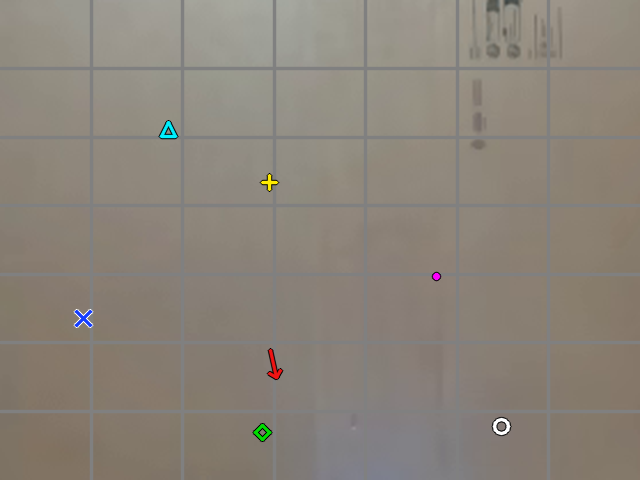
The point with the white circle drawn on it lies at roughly 846 mm from the camera.
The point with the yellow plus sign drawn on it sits 774 mm from the camera.
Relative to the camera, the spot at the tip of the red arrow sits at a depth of 794 mm.
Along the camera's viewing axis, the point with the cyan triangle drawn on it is 751 mm out.
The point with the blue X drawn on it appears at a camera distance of 754 mm.
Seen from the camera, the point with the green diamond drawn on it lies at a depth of 797 mm.
